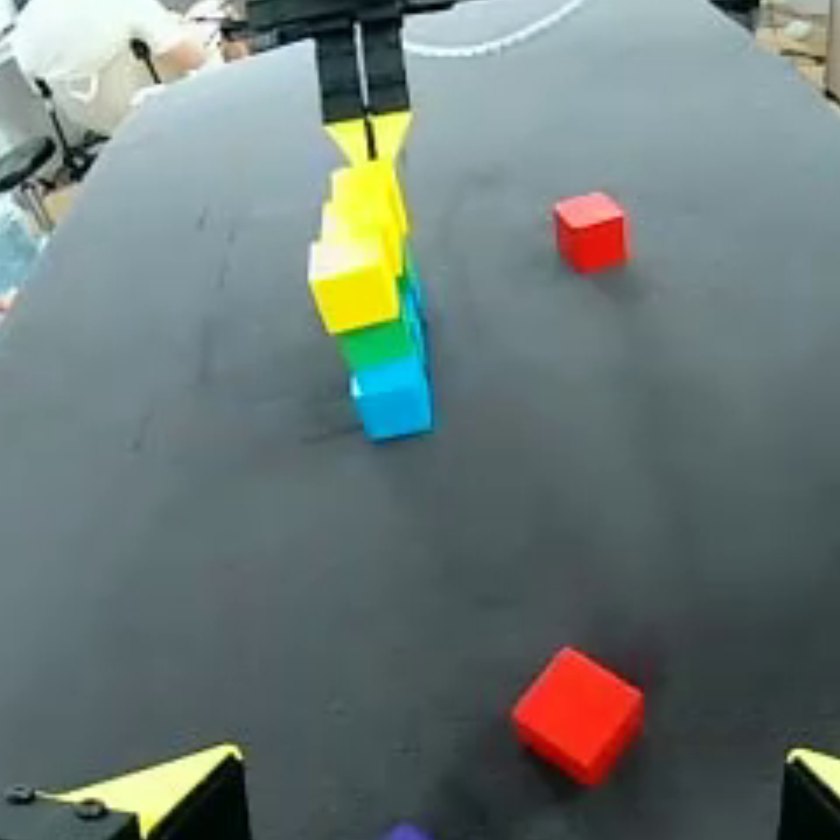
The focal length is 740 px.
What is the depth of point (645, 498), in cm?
30.2
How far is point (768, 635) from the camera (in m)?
0.258
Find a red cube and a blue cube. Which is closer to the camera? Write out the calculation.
Red cube: pixel (582, 712), depth ≈ 22.5 cm
Blue cube: pixel (386, 390), depth ≈ 31.9 cm
Comparison: 22.5 < 31.9
Closer: red cube
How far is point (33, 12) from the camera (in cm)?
139.5
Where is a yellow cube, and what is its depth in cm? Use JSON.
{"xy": [348, 274], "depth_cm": 28.1}
